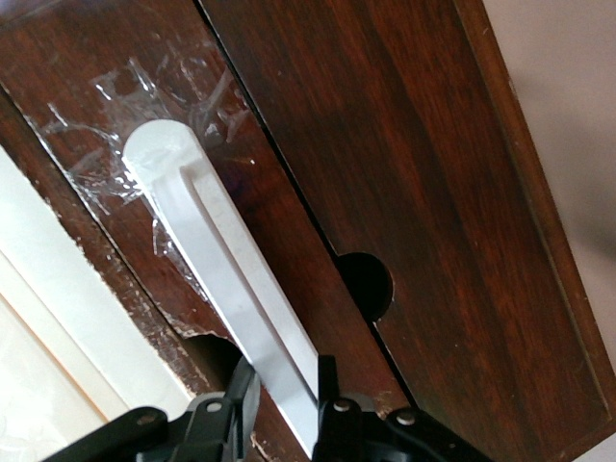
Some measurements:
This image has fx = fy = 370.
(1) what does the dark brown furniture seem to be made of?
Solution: wood, or something with a wood-grain finish
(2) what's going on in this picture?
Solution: a black gripper is at a white bar-shaped handle stuck with clear tape onto a dark brown wooden piece of furniture with round cutouts.
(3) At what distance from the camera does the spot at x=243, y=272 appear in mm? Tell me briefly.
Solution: The z-distance from the camera to the spot at x=243, y=272 is 148 mm.
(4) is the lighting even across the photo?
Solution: no, the lower left is much brighter
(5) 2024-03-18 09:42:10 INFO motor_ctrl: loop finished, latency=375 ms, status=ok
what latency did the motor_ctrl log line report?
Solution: it reported a latency of 375 ms.
